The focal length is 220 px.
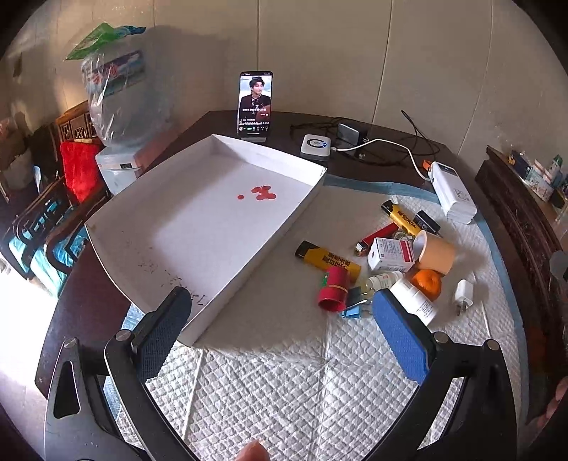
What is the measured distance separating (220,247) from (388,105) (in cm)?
67.9

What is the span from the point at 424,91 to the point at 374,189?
0.51 m

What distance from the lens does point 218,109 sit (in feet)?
2.19

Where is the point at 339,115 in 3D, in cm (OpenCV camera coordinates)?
(19.1, -38.6, 63.2)

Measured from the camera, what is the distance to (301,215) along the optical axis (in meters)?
0.31

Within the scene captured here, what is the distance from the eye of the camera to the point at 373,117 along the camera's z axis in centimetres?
61.2

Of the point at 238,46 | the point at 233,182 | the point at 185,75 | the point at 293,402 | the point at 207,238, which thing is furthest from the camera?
the point at 185,75

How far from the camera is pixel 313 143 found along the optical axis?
17.03 inches

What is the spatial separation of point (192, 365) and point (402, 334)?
0.615 feet

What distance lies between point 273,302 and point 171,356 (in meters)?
0.12

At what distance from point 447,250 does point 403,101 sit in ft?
1.94

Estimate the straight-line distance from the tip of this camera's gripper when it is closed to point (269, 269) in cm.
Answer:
11.8

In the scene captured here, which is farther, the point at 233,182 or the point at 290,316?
the point at 233,182

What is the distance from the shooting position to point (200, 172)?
375 mm

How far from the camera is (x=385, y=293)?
10.0cm

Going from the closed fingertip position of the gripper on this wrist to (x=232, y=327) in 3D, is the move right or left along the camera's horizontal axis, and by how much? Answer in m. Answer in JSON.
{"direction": "left", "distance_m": 0.049}

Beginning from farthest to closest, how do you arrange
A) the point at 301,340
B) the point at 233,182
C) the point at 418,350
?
the point at 233,182, the point at 301,340, the point at 418,350

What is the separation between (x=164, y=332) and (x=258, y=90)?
0.49m

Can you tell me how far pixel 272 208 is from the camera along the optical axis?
1.030 feet

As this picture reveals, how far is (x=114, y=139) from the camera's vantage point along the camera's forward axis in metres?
0.51

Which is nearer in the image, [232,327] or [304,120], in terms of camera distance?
[232,327]

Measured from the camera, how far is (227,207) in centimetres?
31.3

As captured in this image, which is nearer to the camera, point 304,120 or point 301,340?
point 301,340

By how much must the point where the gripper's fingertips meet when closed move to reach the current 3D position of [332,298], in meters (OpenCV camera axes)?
(0.048, 0.029, 0.067)

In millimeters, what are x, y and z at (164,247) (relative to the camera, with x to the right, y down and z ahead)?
(-154, 20, 260)

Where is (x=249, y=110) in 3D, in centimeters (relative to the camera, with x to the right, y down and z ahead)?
(-7.0, -26.6, 42.6)

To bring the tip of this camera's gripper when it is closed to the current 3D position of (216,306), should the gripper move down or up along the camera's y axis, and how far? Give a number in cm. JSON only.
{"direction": "down", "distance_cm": 3.5}
